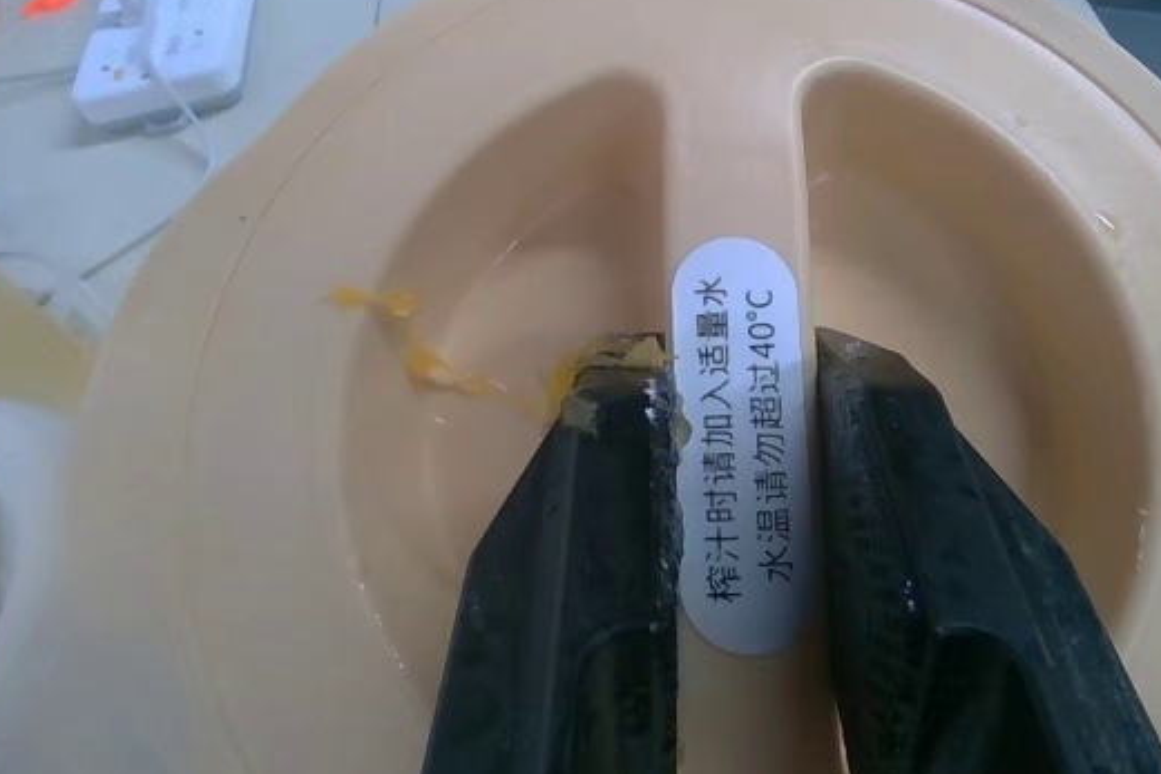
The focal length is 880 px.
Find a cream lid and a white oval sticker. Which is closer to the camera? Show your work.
Cream lid: at (1010, 308), depth ≈ 11.1 cm
White oval sticker: at (735, 449), depth ≈ 8.6 cm
Compare the depths: 8.6 < 11.1
Closer: white oval sticker
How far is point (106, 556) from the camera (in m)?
0.09
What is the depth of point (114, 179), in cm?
46.4
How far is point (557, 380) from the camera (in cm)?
10.9
